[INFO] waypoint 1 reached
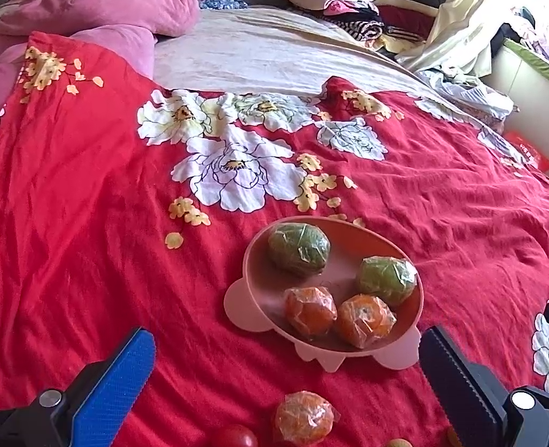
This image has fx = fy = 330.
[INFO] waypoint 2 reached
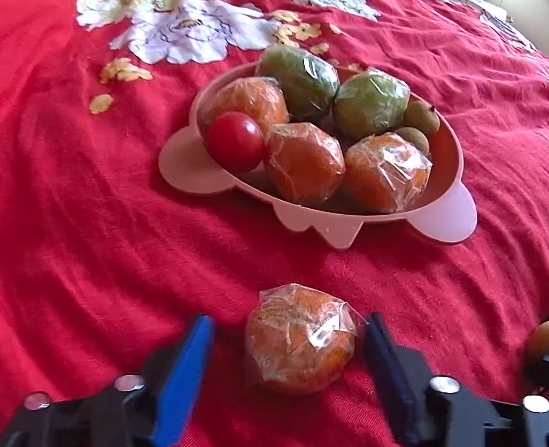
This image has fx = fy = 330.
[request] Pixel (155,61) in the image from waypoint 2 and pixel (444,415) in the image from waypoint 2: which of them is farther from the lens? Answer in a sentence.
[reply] Comparing pixel (155,61) in the image from waypoint 2 with pixel (444,415) in the image from waypoint 2, the object at greater depth is pixel (155,61) in the image from waypoint 2.
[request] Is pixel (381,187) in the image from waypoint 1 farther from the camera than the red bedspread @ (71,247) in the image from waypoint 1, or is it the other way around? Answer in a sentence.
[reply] Measured from the camera, the farther of pixel (381,187) in the image from waypoint 1 and the red bedspread @ (71,247) in the image from waypoint 1 is pixel (381,187) in the image from waypoint 1.
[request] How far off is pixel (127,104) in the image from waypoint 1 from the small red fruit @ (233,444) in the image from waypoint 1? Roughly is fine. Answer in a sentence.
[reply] The 3D distance between the small red fruit @ (233,444) in the image from waypoint 1 and pixel (127,104) in the image from waypoint 1 comes to 395 millimetres.
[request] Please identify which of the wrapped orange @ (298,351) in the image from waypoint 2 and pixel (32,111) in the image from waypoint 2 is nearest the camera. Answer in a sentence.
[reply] Of the wrapped orange @ (298,351) in the image from waypoint 2 and pixel (32,111) in the image from waypoint 2, the shallower in depth is the wrapped orange @ (298,351) in the image from waypoint 2.
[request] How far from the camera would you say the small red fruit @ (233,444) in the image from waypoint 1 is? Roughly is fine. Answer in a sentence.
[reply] The small red fruit @ (233,444) in the image from waypoint 1 lies at roughly 166 millimetres from the camera.
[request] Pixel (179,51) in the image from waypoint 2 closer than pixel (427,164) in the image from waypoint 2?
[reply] No
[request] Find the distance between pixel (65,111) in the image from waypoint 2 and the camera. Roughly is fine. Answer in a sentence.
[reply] Measured from the camera, pixel (65,111) in the image from waypoint 2 is 174 millimetres away.
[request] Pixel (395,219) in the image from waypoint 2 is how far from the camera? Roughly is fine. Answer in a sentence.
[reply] The camera is separated from pixel (395,219) in the image from waypoint 2 by 137 millimetres.
